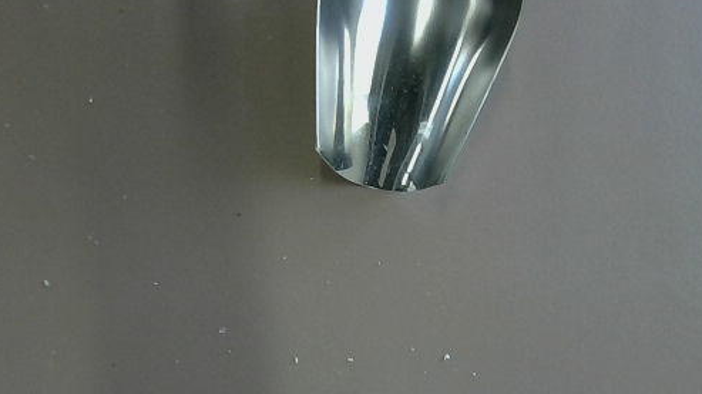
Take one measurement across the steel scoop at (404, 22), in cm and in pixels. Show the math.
Physical size ≈ 9.4 cm
Opposite edges: (317, 15), (513, 32)
Size in pixels = sqrt((513 - 317)^2 + (32 - 15)^2) = 197 px
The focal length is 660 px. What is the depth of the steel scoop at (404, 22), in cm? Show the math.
Depth = focal length * physical size / size in pixels = 660 * 9.4 / 197 = 31.5 cm
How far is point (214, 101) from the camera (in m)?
0.35
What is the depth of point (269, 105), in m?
0.35
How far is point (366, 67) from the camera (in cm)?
32.5
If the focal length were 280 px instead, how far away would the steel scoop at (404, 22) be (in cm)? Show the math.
Depth = focal length * physical size / size in pixels = 280 * 9.4 / 197 = 13.4 cm
